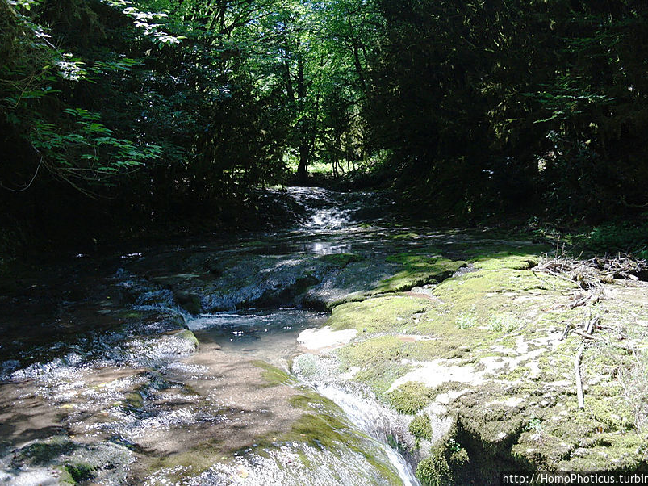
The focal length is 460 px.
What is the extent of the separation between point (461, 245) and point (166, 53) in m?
8.96

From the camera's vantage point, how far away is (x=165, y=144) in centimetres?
1007

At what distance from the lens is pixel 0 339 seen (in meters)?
4.95

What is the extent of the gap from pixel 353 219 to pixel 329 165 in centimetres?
1243

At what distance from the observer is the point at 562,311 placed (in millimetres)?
4263

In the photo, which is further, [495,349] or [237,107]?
[237,107]

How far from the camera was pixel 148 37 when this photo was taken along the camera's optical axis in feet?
33.6

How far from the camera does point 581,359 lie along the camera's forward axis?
330 cm

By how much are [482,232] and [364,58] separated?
12.3 meters

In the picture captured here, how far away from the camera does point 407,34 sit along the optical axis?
14.1 metres

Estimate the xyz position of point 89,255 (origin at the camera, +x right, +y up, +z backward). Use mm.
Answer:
(-5372, -287, -10356)

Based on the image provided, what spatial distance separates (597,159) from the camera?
9584 mm

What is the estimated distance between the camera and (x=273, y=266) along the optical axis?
8.16 meters

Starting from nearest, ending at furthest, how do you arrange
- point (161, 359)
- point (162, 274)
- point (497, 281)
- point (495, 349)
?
point (495, 349)
point (161, 359)
point (497, 281)
point (162, 274)

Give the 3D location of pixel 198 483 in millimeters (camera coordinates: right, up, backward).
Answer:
(-688, -1316, -2478)

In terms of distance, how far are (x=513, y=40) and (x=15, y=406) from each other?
12.4m

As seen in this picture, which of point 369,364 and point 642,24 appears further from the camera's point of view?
point 642,24

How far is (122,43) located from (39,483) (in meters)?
10.3

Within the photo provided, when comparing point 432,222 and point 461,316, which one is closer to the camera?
point 461,316

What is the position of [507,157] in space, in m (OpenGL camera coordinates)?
(5.06, 2.36, -12.65)

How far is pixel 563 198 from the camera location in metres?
10.3

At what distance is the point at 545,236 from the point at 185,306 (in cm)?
701

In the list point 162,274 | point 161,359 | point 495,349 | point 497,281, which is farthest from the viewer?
point 162,274
